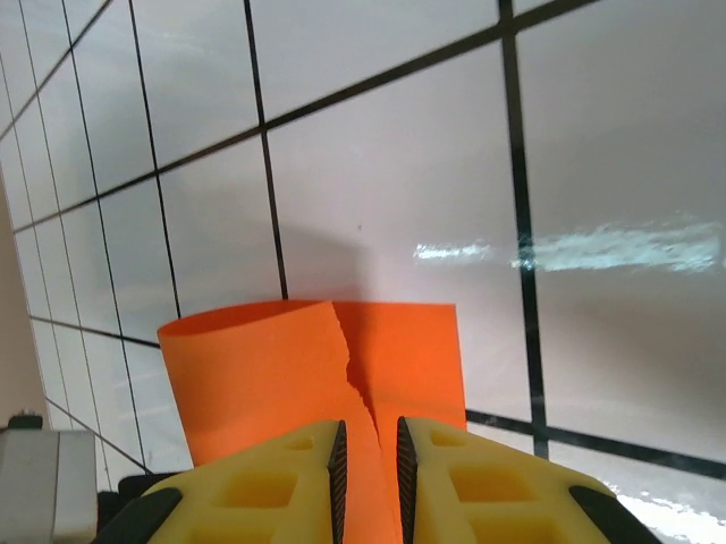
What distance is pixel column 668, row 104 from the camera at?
About 8.7 centimetres
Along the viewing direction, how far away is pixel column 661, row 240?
About 9.1 centimetres
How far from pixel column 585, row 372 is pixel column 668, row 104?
About 6.0 centimetres
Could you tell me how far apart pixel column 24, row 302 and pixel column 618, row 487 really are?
About 70.5 centimetres
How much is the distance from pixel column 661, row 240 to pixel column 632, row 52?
About 3.8 centimetres
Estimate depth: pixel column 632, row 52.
About 8.9 centimetres
